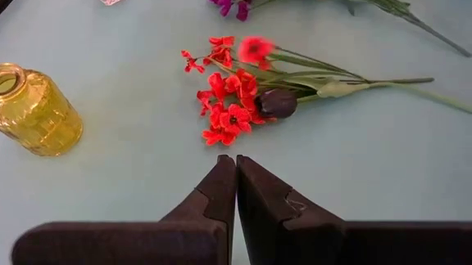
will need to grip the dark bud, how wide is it ~4.7 centimeters
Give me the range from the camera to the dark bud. ~28.6 centimeters
